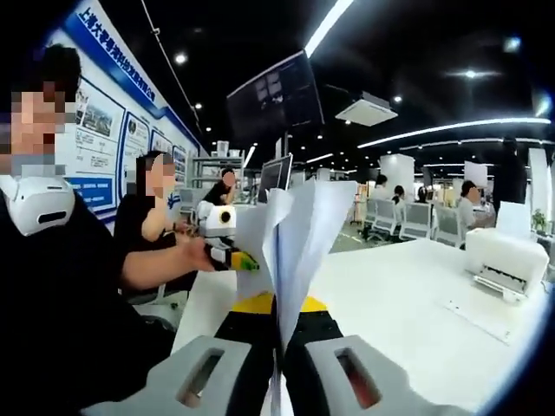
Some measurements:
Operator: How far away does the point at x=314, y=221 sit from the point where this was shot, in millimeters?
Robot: 77 mm
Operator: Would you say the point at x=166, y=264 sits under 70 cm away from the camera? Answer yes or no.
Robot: yes
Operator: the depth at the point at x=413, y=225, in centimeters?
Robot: 207 cm
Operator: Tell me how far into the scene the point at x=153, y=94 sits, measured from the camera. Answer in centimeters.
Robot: 174 cm
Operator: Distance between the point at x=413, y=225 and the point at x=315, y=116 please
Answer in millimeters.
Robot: 2359 mm
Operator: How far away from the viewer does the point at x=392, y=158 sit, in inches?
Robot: 201 in
